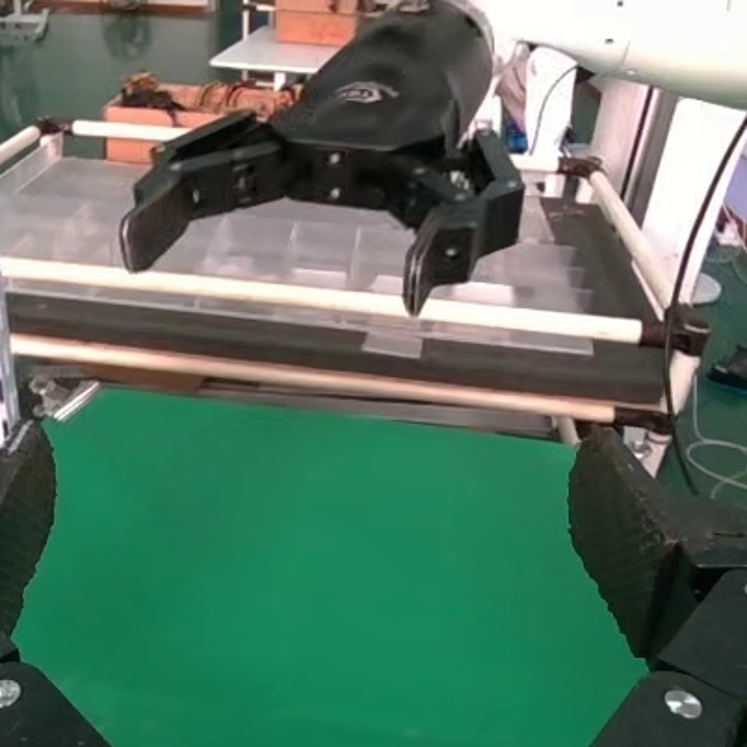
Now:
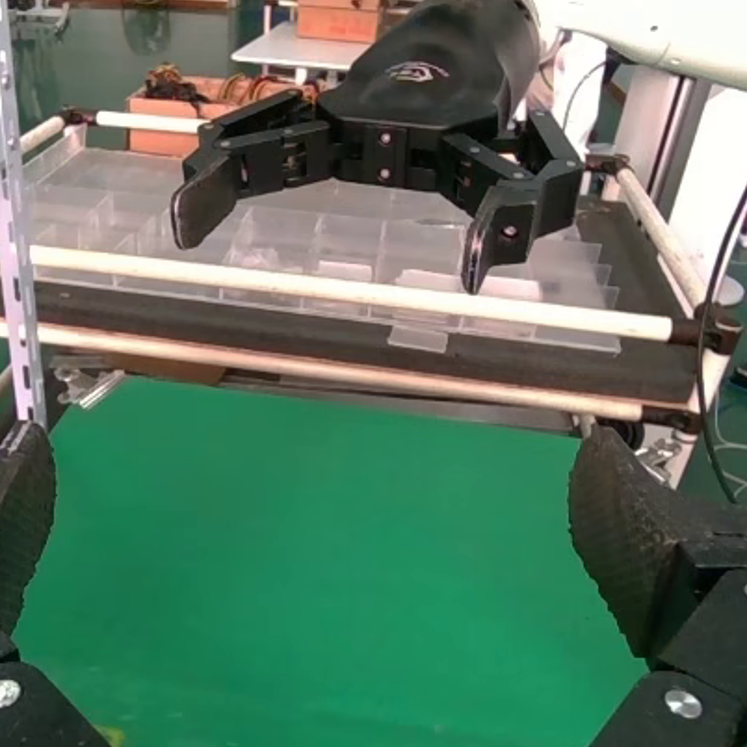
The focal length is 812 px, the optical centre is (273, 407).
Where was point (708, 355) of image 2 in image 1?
[677, 357]
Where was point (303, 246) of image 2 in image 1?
[279, 253]
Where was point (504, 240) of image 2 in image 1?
[445, 262]
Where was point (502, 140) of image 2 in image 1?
[450, 159]
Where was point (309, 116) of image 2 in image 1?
[260, 137]
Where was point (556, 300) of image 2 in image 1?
[529, 304]
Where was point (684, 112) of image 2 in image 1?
[656, 114]
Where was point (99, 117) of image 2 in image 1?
[75, 127]
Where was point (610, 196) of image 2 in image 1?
[583, 198]
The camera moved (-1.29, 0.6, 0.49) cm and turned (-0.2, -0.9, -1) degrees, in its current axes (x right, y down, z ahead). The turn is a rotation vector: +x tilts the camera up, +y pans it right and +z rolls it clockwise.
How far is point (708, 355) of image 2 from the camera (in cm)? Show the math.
In image 1: (677, 357)
Lens distortion: small
Corrected for the turn = (677, 357) rotated by (0.2, 0.9, 1) degrees = (694, 361)
Disparity in x = 694 - 708 = -14 px
Pixels from centre = 694 - 273 = 421 px
Depth = (focal length * move right - pixels from centre * move ahead) / disparity = (812 * (-1.29) - 421 * 0.49) / (-14) = (-1047.48 - 206.29) / (-14) = -1253.77 / (-14) = 89.6 cm
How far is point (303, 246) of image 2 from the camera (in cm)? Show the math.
In image 1: (279, 253)
Lens distortion: small
Corrected for the turn = (279, 253) rotated by (0.2, 0.9, 1) degrees = (294, 250)
Disparity in x = 294 - 303 = -9 px, too small to triangulate
Depth: about 111.7 cm
